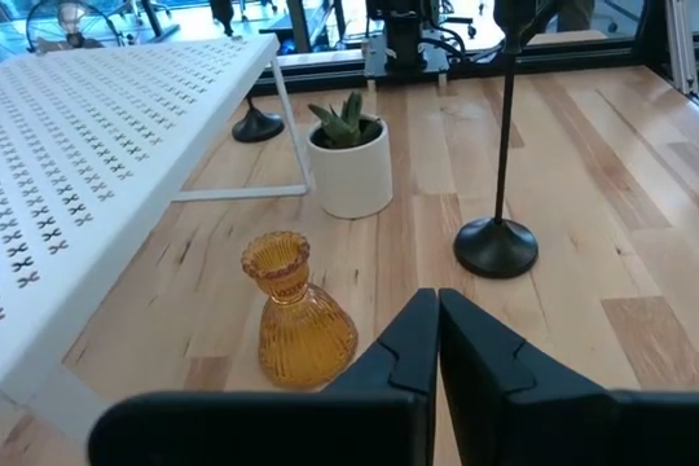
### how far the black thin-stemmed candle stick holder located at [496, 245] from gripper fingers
Around 0.246 meters to the black thin-stemmed candle stick holder located at [496, 245].

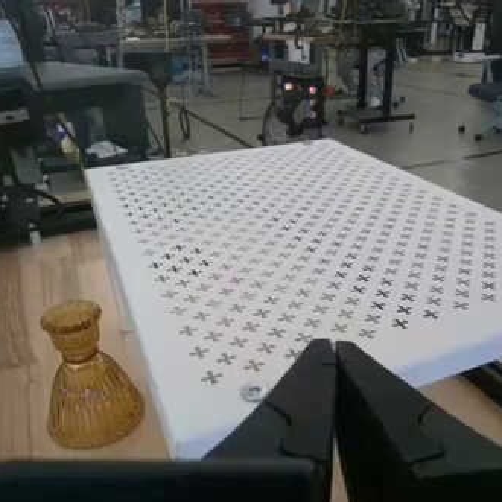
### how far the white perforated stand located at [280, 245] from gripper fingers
Around 0.158 meters to the white perforated stand located at [280, 245].

